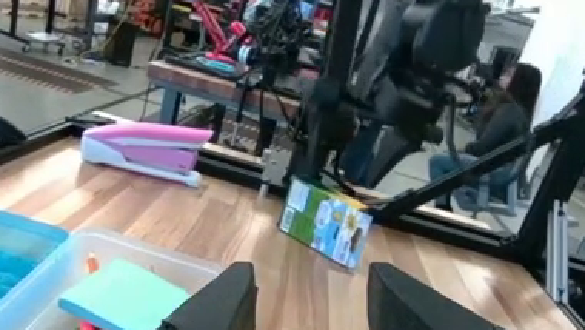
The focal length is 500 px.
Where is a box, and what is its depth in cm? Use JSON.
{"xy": [324, 218], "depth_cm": 59.1}
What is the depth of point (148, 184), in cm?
65.0
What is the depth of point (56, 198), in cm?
54.5
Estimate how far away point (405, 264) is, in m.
0.64
